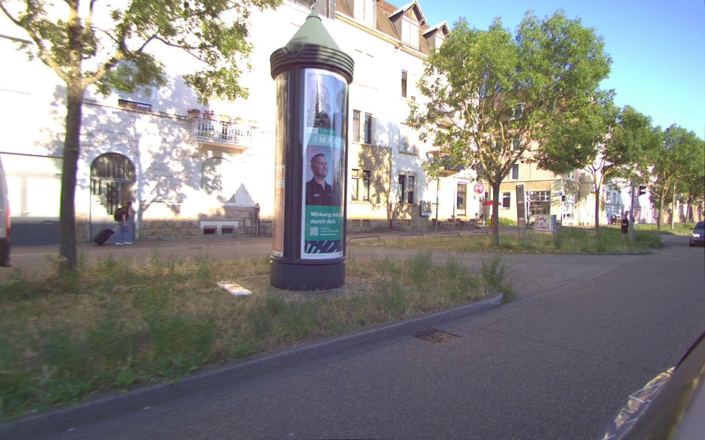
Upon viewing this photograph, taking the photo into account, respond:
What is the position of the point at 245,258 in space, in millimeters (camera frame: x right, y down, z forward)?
(-2707, 1091, 9631)

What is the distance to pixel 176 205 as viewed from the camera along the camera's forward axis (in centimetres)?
1531

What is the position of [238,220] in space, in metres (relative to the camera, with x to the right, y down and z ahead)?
(-5.12, 0.20, 17.01)

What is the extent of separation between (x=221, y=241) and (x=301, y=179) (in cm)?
968

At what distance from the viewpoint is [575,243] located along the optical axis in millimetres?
16334

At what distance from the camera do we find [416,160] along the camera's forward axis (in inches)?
984

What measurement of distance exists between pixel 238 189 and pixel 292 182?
11.2 m

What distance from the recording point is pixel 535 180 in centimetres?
4277

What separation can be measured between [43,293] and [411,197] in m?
21.8

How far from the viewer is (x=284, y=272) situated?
6842 mm

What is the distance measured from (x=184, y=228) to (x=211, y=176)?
2592 millimetres

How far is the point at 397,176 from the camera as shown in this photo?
23827mm

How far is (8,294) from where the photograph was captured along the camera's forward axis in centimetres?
505

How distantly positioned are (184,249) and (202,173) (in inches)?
197

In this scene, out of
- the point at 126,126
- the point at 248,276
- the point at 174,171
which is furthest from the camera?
the point at 174,171

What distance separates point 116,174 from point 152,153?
60.0 inches

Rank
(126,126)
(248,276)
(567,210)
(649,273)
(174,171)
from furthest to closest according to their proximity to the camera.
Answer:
(567,210) > (174,171) > (126,126) > (649,273) > (248,276)

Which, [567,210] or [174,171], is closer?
[174,171]

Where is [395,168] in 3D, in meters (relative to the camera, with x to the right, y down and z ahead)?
(3.11, -2.99, 23.68)

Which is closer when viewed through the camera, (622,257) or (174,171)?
(622,257)

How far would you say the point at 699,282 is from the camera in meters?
8.36

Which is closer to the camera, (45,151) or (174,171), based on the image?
(45,151)

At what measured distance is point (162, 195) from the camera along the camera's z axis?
15.1 meters
